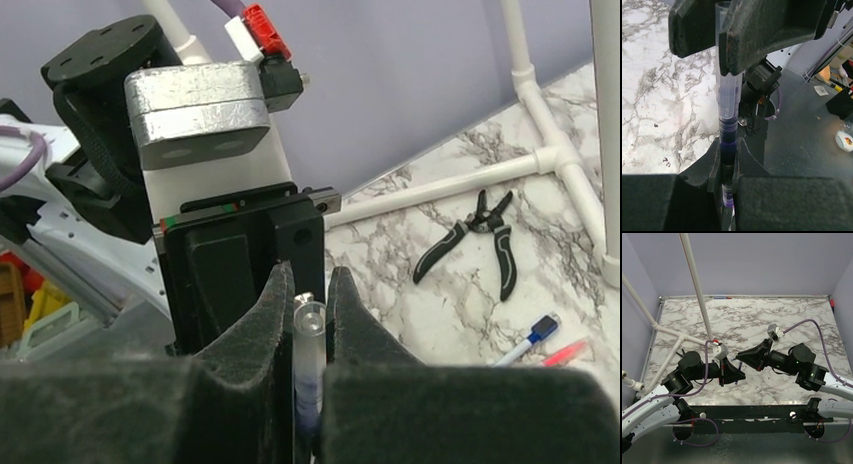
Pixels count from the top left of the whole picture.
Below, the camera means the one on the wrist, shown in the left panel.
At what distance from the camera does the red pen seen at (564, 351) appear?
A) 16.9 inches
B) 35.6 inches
A) 16.9 inches
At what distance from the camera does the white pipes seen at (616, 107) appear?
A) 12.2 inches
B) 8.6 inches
A) 12.2 inches
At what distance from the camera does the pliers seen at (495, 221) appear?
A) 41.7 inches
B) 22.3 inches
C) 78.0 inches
B) 22.3 inches
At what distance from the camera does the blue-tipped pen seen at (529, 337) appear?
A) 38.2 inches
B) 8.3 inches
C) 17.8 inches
C) 17.8 inches
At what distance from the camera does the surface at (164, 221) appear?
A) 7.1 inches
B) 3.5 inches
A) 7.1 inches
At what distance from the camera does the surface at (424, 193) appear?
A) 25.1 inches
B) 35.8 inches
A) 25.1 inches
